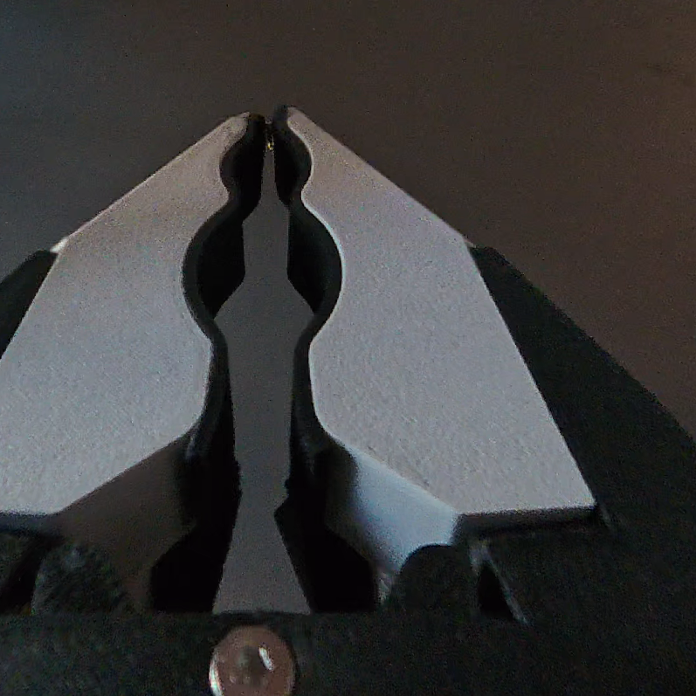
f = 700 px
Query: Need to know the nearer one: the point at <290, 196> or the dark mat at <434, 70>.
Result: The point at <290, 196>, by the look of it.
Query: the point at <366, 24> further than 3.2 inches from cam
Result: Yes.
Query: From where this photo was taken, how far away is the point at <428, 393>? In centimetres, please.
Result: It's 8.0 centimetres away.
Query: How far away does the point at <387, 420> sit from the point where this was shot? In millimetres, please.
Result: The camera is 77 millimetres from the point at <387, 420>.
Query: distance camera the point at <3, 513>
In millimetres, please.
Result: Roughly 67 millimetres.
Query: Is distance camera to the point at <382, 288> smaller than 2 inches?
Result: No.
